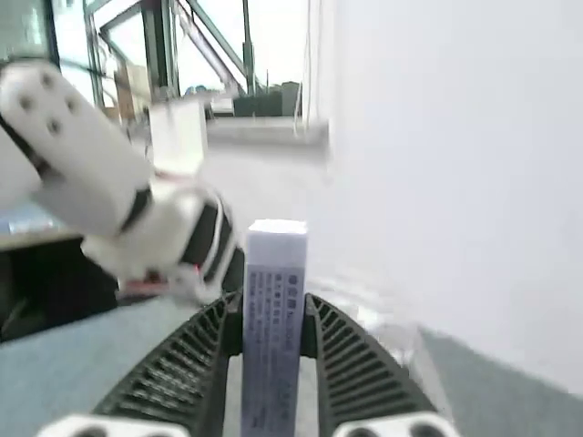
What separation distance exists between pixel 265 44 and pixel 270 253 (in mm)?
1020

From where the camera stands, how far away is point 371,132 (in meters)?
0.581

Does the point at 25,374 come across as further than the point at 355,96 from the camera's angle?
No

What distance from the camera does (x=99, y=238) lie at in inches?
7.15

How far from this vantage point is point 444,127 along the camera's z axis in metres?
0.496

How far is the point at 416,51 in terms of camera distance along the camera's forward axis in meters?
0.509

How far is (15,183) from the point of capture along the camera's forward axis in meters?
0.136

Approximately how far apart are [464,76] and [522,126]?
8.8 cm

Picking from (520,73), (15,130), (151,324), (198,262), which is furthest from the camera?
(151,324)

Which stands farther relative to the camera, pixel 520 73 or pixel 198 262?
pixel 520 73

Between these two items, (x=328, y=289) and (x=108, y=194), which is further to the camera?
(x=328, y=289)

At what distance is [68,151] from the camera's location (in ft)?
0.472

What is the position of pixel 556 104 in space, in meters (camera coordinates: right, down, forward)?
(0.250, -0.112, 0.402)

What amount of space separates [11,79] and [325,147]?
0.547 metres

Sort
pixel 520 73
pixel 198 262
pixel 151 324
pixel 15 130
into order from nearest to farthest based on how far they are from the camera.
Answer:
pixel 15 130
pixel 198 262
pixel 520 73
pixel 151 324

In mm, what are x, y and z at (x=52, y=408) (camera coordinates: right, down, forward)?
(-244, 187, 405)

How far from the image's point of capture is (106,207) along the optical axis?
0.163 meters

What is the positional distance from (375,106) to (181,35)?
1100 millimetres

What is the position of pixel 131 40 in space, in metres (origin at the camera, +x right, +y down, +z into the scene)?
(-0.722, -0.766, 1.768)

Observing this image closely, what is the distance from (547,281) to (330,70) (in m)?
0.409

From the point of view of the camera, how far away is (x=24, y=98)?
0.131m

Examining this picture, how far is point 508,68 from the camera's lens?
16.95 inches

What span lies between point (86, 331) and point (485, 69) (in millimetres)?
580
